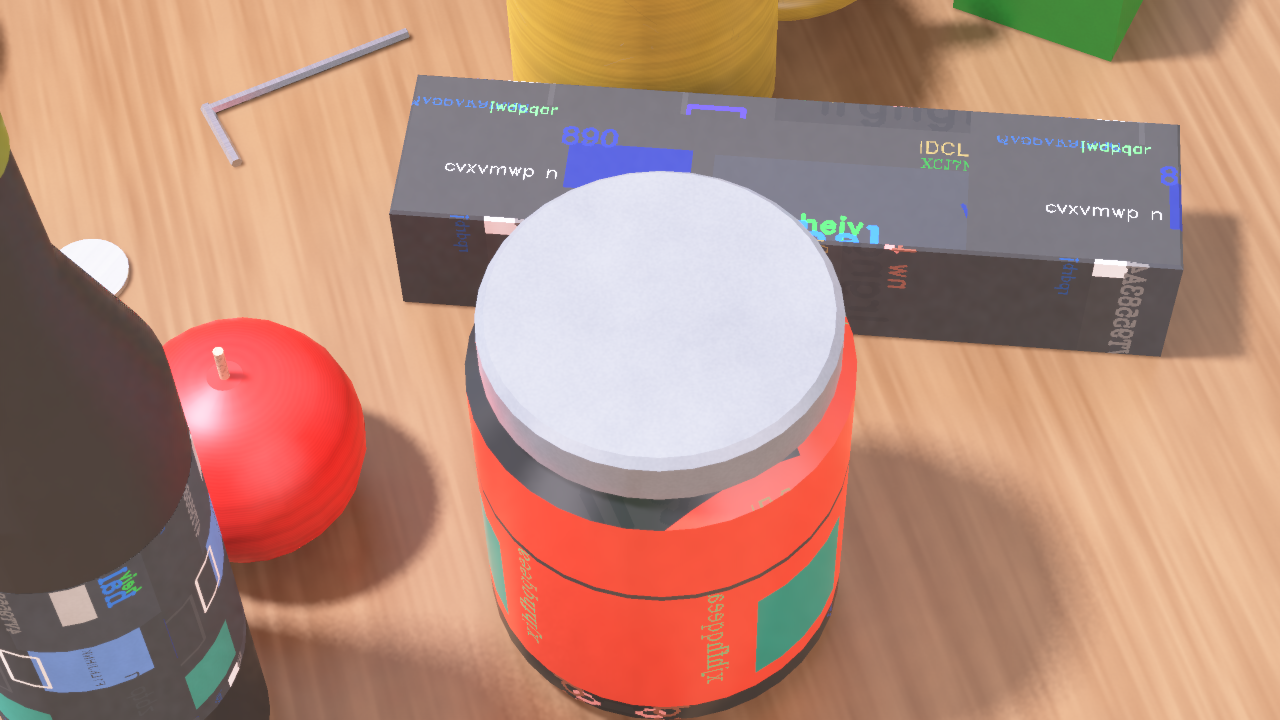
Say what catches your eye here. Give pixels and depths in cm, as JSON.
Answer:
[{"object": "jar", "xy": [662, 441], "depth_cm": 51.7}]

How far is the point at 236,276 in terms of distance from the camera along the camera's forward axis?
686 millimetres

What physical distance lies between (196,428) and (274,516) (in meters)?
0.03

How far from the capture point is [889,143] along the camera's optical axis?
65.7 centimetres

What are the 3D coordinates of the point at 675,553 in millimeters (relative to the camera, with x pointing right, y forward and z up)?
(8, 536, -41)

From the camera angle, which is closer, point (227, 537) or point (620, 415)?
point (620, 415)

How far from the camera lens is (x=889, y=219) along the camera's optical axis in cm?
64.2

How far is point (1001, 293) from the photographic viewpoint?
0.65 meters

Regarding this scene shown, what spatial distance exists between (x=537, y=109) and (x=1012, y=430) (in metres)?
0.15

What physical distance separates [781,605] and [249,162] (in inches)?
8.94

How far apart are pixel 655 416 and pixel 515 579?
77 mm

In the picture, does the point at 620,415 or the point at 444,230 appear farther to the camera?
the point at 444,230

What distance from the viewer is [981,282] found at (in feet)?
2.12

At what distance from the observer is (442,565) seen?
632 millimetres

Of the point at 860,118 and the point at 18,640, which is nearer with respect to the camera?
the point at 18,640

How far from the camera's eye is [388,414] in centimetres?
65.9

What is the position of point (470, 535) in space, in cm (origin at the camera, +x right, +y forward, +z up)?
(-4.3, 63.7, -4.5)

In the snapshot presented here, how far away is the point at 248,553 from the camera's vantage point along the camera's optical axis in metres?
0.61
